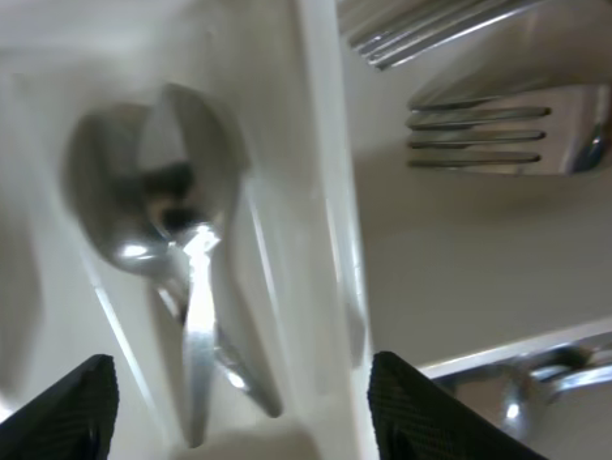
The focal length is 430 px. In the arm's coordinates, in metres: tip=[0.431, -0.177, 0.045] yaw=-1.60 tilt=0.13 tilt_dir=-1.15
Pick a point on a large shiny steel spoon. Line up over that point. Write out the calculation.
Large shiny steel spoon: at (185, 160)
Where the gripper would land: (226, 271)
Offset right in the image ~ -0.012 m
Offset up in the image ~ 0.040 m
Image right, in the arm's axes = (cos(yaw), sin(yaw)) = (cos(-1.60), sin(-1.60)) = (-0.029, -1.000)
Image up, in the arm's axes = (-sin(yaw), cos(yaw)) = (1.000, -0.029)
Move = offset right * image right + offset up * image up = -0.012 * (-0.029, -1.000) + 0.040 * (1.000, -0.029) = (0.040, 0.011) m
New position = tip + move = (0.431, -0.177) + (0.040, 0.011) = (0.471, -0.166) m
Distance to move = sqrt(0.040**2 + 0.011**2) = 0.041 m
Lined up before the move (within 0.02 m)? 0.041 >= 0.02, so no
